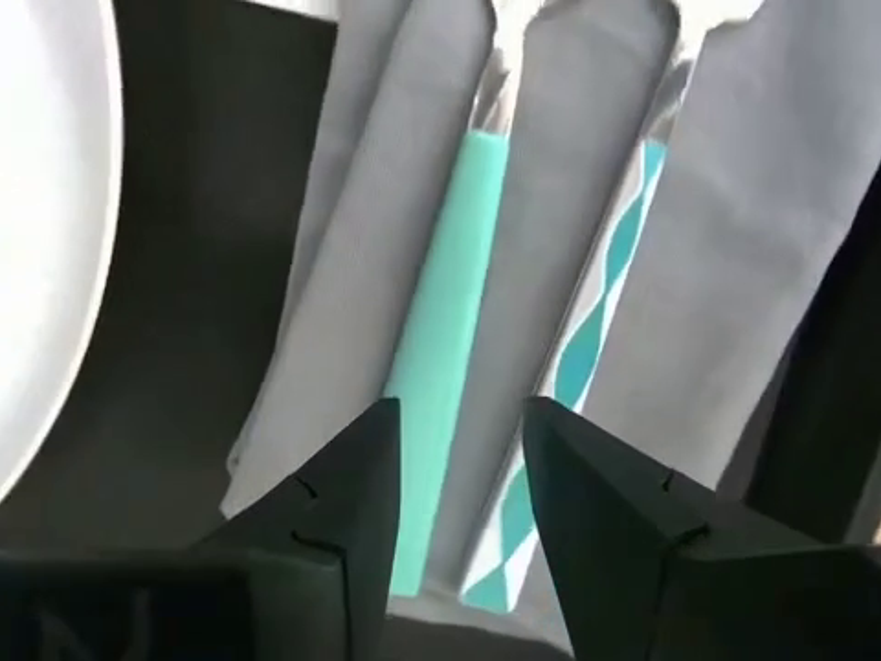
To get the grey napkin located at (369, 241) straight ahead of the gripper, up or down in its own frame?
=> up
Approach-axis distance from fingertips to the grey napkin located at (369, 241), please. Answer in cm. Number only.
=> 4.0
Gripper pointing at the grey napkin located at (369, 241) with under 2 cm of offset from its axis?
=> no
